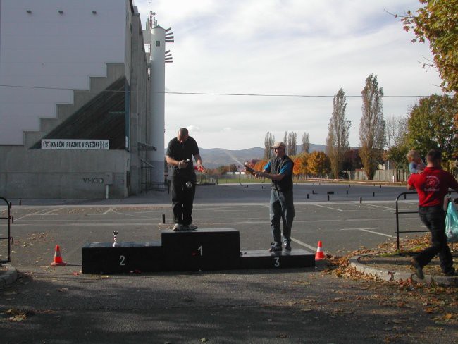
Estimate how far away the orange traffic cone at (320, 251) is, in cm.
964.1
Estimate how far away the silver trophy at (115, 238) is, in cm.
853.9
